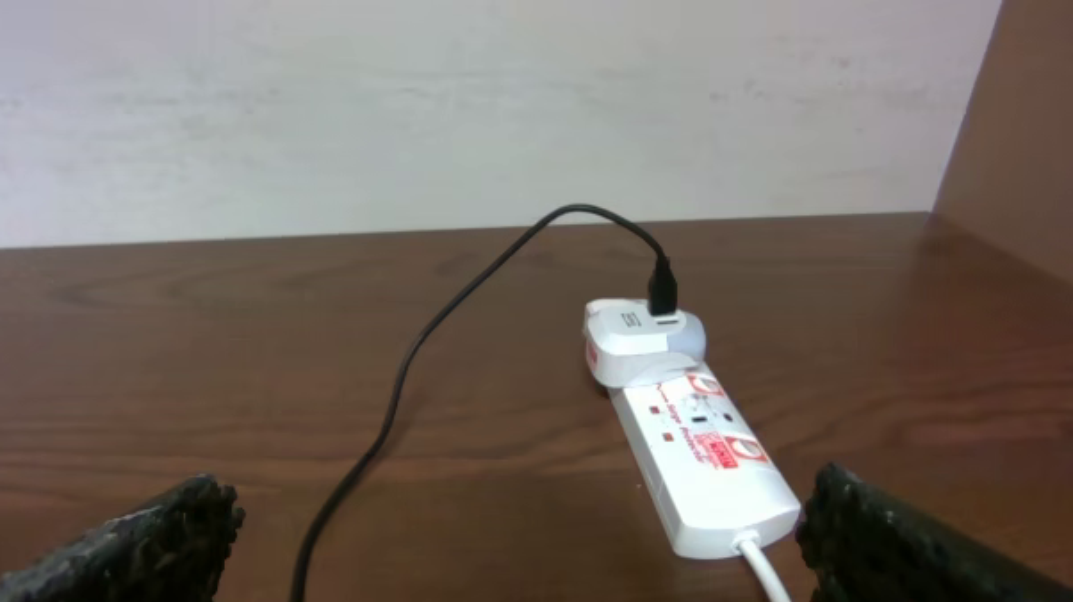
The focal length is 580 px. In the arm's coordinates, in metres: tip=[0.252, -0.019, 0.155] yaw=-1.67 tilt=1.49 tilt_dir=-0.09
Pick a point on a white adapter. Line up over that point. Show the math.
White adapter: pixel (644, 335)
Going straight down, the gripper lands: below the image
Error right in the image: about 0.078 m
Error up in the image: about 0.231 m
Image right, in the arm's axes = (cos(yaw), sin(yaw)) = (cos(-1.67), sin(-1.67)) = (-0.099, -0.995)
Image up, in the arm's axes = (-sin(yaw), cos(yaw)) = (0.995, -0.099)
Move = error right * image right + error up * image up = 0.078 * (-0.099, -0.995) + 0.231 * (0.995, -0.099) = (0.222, -0.100) m
Goal = tip + move = (0.252, -0.019) + (0.222, -0.100) = (0.474, -0.119) m
Distance to move = sqrt(0.222^2 + (-0.100)^2) = 0.243 m
Lined up to begin with (within 0.02 m)? 0.243 >= 0.02, so no
